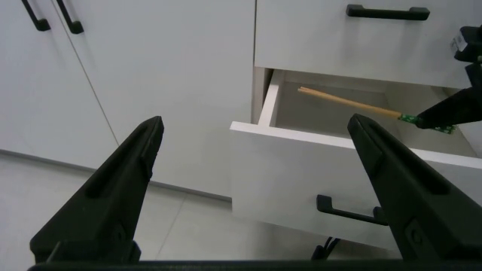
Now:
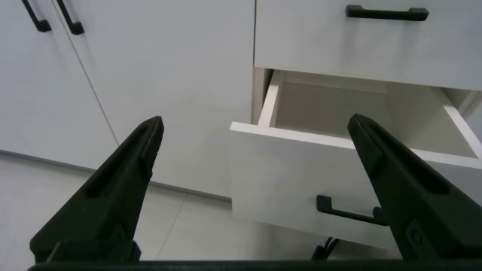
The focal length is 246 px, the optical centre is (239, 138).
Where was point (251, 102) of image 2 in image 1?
[252, 102]
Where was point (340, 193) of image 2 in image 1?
[341, 193]
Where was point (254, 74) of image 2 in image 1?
[254, 73]
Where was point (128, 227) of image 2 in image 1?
on the gripper
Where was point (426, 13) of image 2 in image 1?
[427, 12]
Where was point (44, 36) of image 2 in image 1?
[43, 35]
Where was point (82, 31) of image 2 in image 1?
[81, 31]
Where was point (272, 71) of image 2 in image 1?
[272, 71]
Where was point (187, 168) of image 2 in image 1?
[187, 168]
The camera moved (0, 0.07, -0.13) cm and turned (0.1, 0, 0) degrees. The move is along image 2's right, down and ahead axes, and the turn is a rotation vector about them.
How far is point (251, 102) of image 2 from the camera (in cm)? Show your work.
Same point in image 1: (252, 102)
Lens distortion: small
Corrected for the turn = (252, 102) rotated by (-0.1, 0, 0) degrees = (252, 102)
Shift in x = 252 − 251 = 1 px, too small to triangulate
Depth ≈ 50.4 cm
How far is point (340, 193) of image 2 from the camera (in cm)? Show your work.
Same point in image 1: (341, 193)
Lens distortion: small
Corrected for the turn = (341, 193) rotated by (-0.1, 0, 0) degrees = (341, 193)
Shift in x = 341 − 340 = 1 px, too small to triangulate
Depth ≈ 36.1 cm
